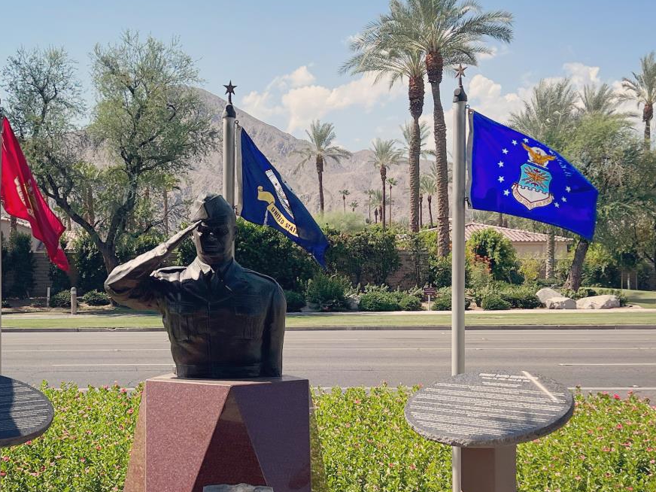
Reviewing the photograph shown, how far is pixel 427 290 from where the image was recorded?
3740 centimetres

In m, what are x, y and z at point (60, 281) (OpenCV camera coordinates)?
(-10.23, 1.37, 34.80)

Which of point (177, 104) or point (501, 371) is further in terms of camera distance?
point (177, 104)

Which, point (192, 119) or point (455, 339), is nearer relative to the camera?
point (455, 339)

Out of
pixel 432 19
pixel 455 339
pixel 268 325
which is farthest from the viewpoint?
pixel 432 19

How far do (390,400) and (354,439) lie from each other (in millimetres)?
1672

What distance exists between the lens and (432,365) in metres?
16.2

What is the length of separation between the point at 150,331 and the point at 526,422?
747 inches

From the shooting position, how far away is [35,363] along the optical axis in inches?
609

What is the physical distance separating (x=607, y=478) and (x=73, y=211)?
3111 cm

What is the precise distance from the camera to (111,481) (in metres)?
6.53

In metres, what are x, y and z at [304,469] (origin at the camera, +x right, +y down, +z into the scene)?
(-0.13, 1.18, 4.93)

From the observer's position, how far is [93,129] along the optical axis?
3593 cm

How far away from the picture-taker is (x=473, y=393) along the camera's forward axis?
18.1 feet

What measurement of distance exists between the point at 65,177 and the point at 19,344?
16954mm

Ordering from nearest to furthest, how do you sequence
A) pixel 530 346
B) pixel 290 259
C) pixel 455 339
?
pixel 455 339 < pixel 530 346 < pixel 290 259

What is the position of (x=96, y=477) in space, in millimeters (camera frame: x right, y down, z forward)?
(-1653, 1660, 6509)

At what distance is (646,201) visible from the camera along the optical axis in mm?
45188

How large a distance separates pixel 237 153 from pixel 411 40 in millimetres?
35354

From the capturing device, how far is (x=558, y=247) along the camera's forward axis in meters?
61.4

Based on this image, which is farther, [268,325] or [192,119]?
[192,119]

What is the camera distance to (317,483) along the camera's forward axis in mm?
5209

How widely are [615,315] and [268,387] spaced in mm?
26831
